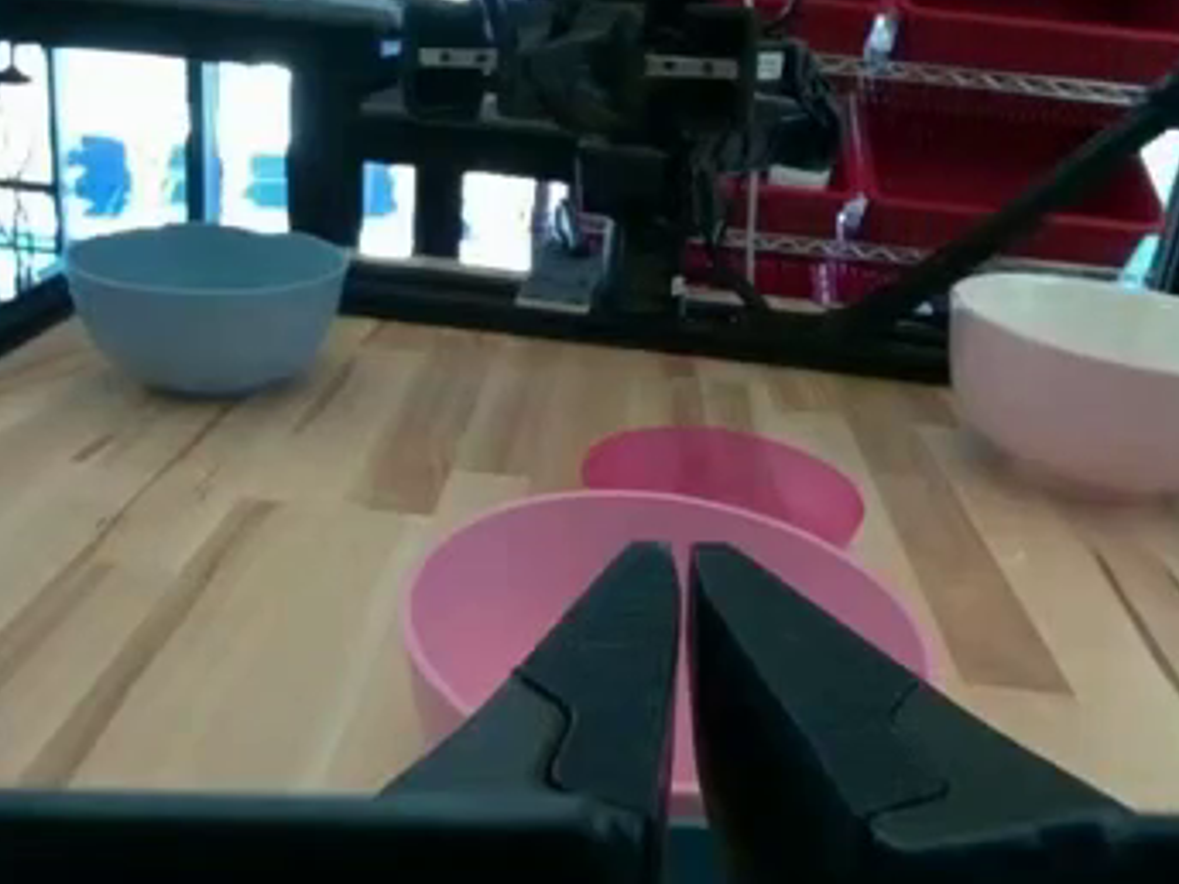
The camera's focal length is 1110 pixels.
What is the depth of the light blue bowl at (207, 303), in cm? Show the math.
True size ≈ 13.3 cm
Opposite edges: (77, 311), (337, 311)
Size in pixels = 337 − 77 = 260 px
Distance from the camera = focal length × true size ÷ size in pixels = 1110 × 13.3 ÷ 260 = 56.8 cm
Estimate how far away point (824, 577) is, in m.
0.341
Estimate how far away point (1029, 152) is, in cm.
220.8
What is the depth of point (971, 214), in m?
2.104
